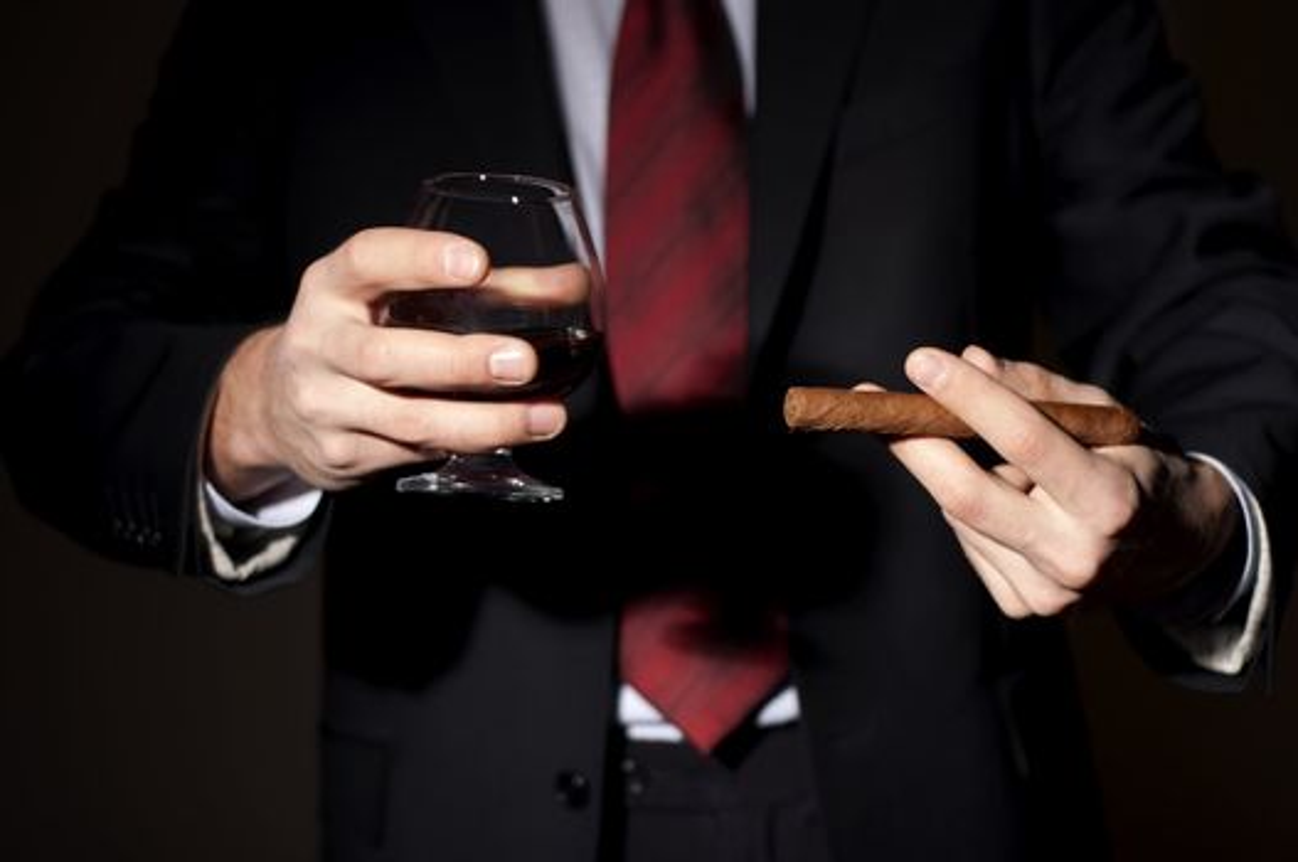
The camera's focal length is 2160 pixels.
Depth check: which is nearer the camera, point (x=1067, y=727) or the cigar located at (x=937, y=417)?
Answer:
The cigar located at (x=937, y=417).
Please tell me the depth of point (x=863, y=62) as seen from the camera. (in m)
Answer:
About 1.093 m.
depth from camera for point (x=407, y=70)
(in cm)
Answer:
About 108.7 cm.
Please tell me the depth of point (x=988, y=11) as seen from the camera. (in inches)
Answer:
About 43.7 in.
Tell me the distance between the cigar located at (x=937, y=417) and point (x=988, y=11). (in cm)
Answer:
About 38.3 cm.
